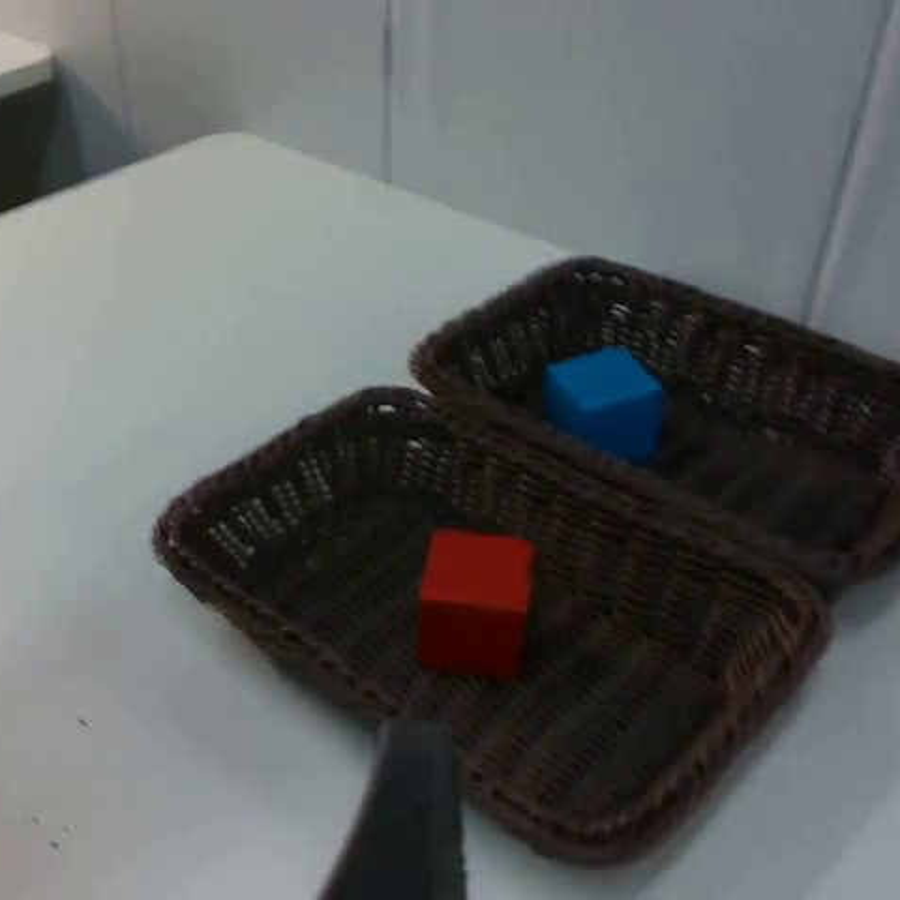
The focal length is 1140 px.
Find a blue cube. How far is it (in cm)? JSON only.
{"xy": [604, 398], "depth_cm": 64.2}
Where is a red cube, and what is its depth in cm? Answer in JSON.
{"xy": [475, 595], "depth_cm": 52.9}
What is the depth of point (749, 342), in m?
0.699
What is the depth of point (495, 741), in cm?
52.6
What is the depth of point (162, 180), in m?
1.068
